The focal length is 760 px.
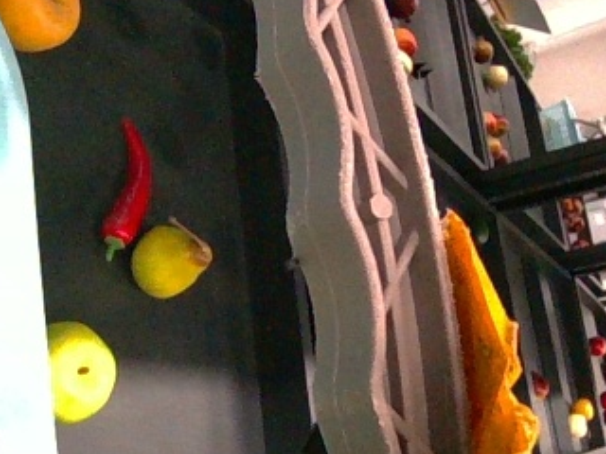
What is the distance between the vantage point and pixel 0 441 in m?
0.26

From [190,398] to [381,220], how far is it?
0.73 m

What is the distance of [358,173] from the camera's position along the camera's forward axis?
0.279 ft

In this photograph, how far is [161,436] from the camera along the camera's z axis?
2.371 feet

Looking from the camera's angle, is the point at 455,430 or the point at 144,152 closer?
the point at 455,430

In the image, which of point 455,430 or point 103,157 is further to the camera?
point 103,157

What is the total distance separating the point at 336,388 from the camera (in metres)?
0.08

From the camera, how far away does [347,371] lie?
76 mm

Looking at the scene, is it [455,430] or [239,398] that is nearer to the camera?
[455,430]

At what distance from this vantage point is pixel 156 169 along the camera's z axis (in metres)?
0.83

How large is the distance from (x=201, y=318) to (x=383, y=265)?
76.2 cm

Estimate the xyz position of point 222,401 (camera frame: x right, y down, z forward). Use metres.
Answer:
(-0.088, 0.194, 0.823)

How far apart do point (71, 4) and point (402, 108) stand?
2.134 feet

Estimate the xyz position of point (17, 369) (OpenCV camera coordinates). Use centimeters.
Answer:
(-9.9, 5.0, 26.0)

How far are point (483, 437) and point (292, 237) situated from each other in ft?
0.10

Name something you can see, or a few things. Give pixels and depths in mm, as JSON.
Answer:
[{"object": "grey basket handle", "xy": [324, 165], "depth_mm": 83}]

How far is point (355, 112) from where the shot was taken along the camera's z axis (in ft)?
0.29

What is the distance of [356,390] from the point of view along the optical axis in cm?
7.5
